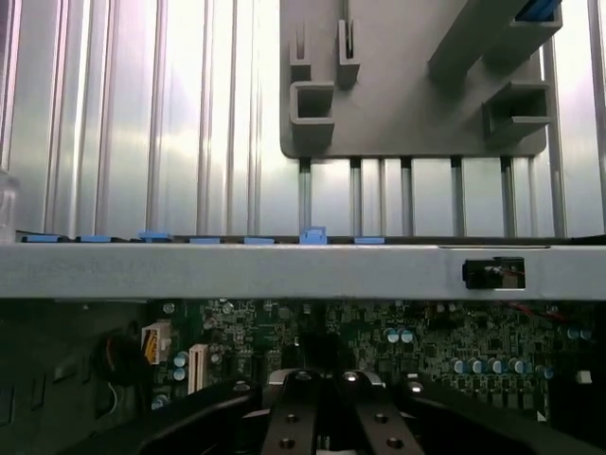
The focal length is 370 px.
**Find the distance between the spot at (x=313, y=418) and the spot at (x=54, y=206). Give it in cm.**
That's roughly 28.4 centimetres.

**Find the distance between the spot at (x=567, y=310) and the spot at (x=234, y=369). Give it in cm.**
That's roughly 23.8 centimetres.

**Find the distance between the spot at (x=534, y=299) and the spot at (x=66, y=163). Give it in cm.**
That's roughly 31.8 centimetres.

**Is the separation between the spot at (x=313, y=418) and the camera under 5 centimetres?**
No.

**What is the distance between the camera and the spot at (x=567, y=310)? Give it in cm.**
26.1 centimetres or so.

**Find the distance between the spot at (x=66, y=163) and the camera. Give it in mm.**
It's 289 millimetres away.

